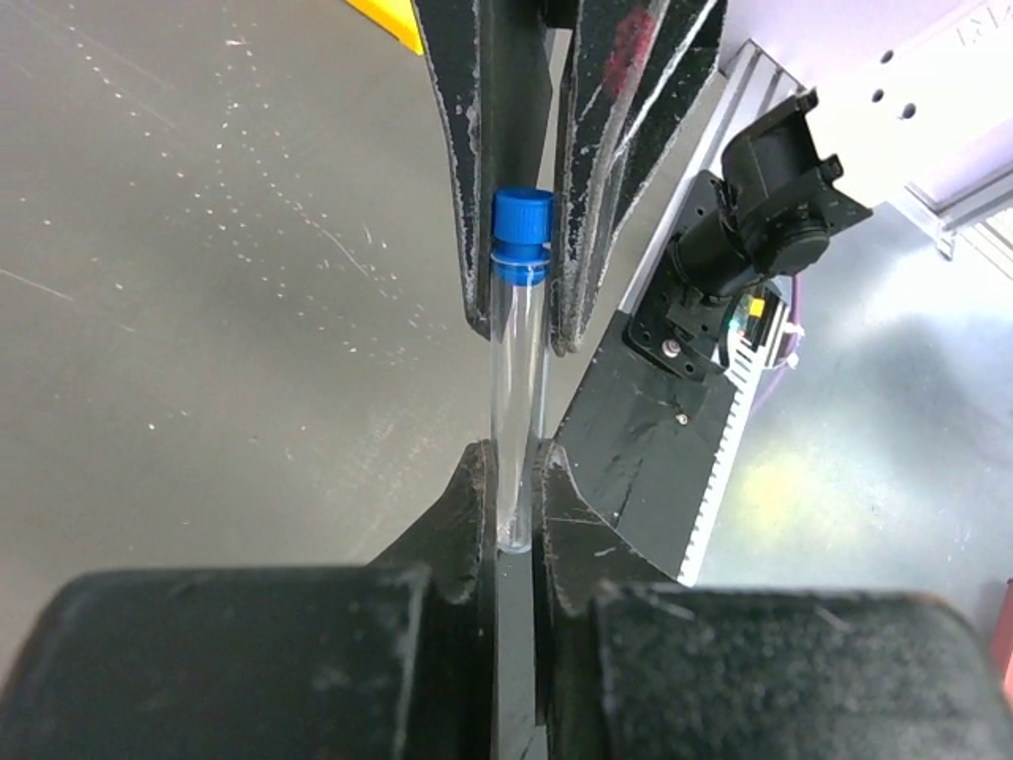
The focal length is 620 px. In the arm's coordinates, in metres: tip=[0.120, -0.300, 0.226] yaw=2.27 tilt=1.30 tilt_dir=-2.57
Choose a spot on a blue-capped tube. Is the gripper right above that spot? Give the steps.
Blue-capped tube: at (523, 214)
Where the gripper would land: (518, 460)
Offset right in the image ≈ -0.019 m
Offset up in the image ≈ 0.032 m
Image right, in the arm's axes = (cos(yaw), sin(yaw)) = (cos(2.27), sin(2.27)) = (-0.644, 0.765)
Image up, in the arm's axes = (-sin(yaw), cos(yaw)) = (-0.765, -0.644)
Move = offset right · image right + offset up · image up = -0.019 · (-0.644, 0.765) + 0.032 · (-0.765, -0.644) = (-0.012, -0.035) m
Target = tip + move = (0.120, -0.300) + (-0.012, -0.035) = (0.108, -0.335) m
Length of the move = √((-0.012)² + (-0.035)²) = 0.037 m
Lined up (within 0.02 m)? 0.037 ≥ 0.02, so no
